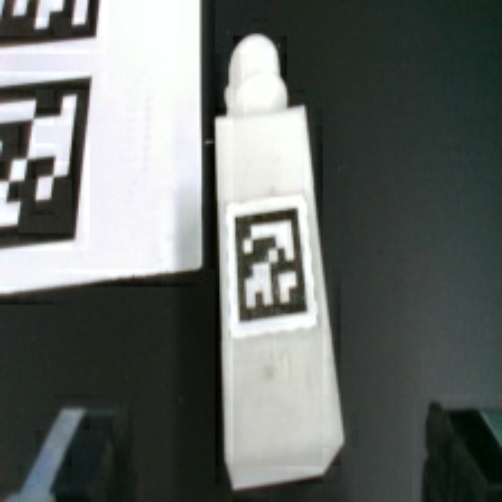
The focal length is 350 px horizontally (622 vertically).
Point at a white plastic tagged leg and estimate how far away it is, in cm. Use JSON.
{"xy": [283, 417], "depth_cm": 9.3}
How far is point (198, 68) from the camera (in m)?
0.17
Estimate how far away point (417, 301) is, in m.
0.13
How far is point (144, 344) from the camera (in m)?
0.13
